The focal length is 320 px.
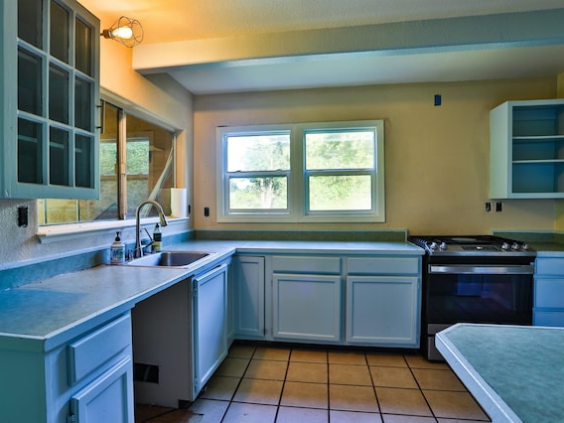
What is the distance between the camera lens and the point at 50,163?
1.34 metres

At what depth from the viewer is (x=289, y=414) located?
1.93m

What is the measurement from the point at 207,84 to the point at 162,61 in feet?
2.72

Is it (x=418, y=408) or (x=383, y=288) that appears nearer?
(x=418, y=408)

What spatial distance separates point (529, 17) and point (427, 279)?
1884mm

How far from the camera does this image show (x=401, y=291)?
266cm

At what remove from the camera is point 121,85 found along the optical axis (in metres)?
2.25

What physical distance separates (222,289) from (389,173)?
1973mm

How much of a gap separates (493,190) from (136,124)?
327cm

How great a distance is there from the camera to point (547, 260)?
2.56 metres

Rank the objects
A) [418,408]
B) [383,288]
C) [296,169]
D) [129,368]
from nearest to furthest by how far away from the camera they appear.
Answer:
[129,368]
[418,408]
[383,288]
[296,169]

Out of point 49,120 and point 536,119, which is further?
point 536,119

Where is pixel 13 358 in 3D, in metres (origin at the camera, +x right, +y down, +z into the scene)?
(-0.80, 0.44, 0.94)

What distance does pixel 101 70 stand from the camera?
2.04m

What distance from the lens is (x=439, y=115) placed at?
3.18 m

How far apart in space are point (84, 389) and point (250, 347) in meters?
1.92

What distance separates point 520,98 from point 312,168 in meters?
2.06

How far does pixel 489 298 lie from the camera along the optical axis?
2589 mm

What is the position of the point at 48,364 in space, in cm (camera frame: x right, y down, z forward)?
(-69, 45, 93)

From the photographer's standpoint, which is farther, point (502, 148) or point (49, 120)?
point (502, 148)

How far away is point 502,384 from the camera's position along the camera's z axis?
693 mm

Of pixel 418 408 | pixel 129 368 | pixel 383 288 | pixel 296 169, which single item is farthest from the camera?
pixel 296 169

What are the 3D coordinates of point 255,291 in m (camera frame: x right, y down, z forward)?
(-0.23, 0.69, 2.79)
